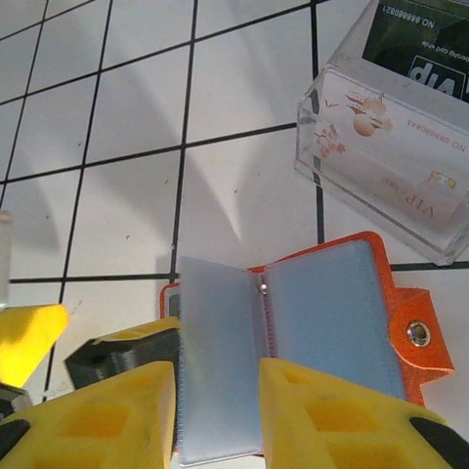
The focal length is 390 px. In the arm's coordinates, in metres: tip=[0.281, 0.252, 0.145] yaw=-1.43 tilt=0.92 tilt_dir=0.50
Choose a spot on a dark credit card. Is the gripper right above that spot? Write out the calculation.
Dark credit card: at (466, 59)
Spot straight below the gripper: (323, 384)
Gap right in the image ≈ 0.092 m
Gap up in the image ≈ 0.133 m
Image right, in the arm's axes = (cos(yaw), sin(yaw)) = (cos(-1.43), sin(-1.43)) = (0.140, -0.990)
Image up, in the arm's axes = (-sin(yaw), cos(yaw)) = (0.990, 0.140)
Move = gap right × image right + gap up × image up = 0.092 × (0.140, -0.990) + 0.133 × (0.990, 0.140) = (0.145, -0.072) m
New position = tip + move = (0.281, 0.252) + (0.145, -0.072) = (0.426, 0.180) m
Distance to move = √(0.145² + (-0.072)²) = 0.162 m
Lined up (within 0.02 m)? 0.162 ≥ 0.02, so no
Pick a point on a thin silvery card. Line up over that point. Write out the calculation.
Thin silvery card: at (407, 156)
Spot straight below the gripper: (323, 384)
Gap right in the image ≈ 0.061 m
Gap up in the image ≈ 0.099 m
Image right, in the arm's axes = (cos(yaw), sin(yaw)) = (cos(-1.43), sin(-1.43)) = (0.140, -0.990)
Image up, in the arm's axes = (-sin(yaw), cos(yaw)) = (0.990, 0.140)
Move = gap right × image right + gap up × image up = 0.061 × (0.140, -0.990) + 0.099 × (0.990, 0.140) = (0.107, -0.047) m
New position = tip + move = (0.281, 0.252) + (0.107, -0.047) = (0.388, 0.205) m
Distance to move = √(0.107² + (-0.047)²) = 0.117 m
Lined up already (within 0.02 m)? 0.117 ≥ 0.02, so no
